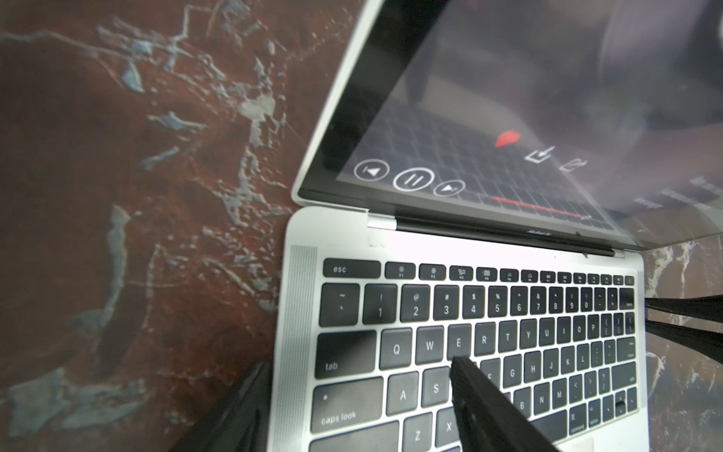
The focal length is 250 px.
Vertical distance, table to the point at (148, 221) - 0.0 in.
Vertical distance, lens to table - 4.3 in.
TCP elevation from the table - 0.8 in.
